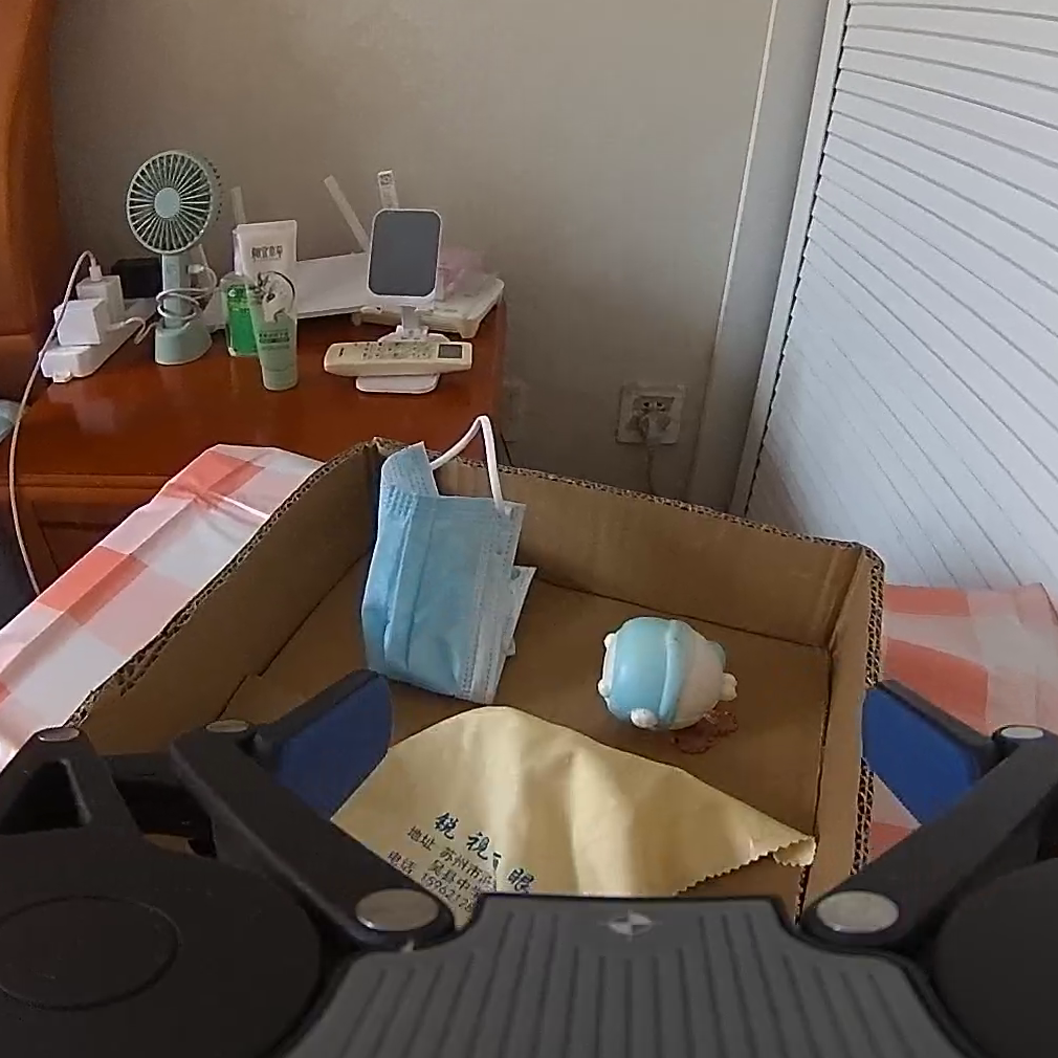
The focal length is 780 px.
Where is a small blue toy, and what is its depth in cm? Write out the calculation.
Location: (659, 671)
Endpoints: (660, 730), (674, 619)
Apparent size = √((674 − 660)² + (730 − 619)²) = 112 px
Physical size ≈ 4.4 cm
Depth = focal length × physical size ÷ apparent size = 780 × 4.4 ÷ 112 = 30.6 cm
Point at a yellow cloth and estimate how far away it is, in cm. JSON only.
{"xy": [552, 811], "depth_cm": 25.4}
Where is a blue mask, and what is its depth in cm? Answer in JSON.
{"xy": [436, 579], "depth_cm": 29.9}
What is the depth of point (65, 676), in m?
0.302
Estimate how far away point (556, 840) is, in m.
0.248
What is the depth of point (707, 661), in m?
0.303
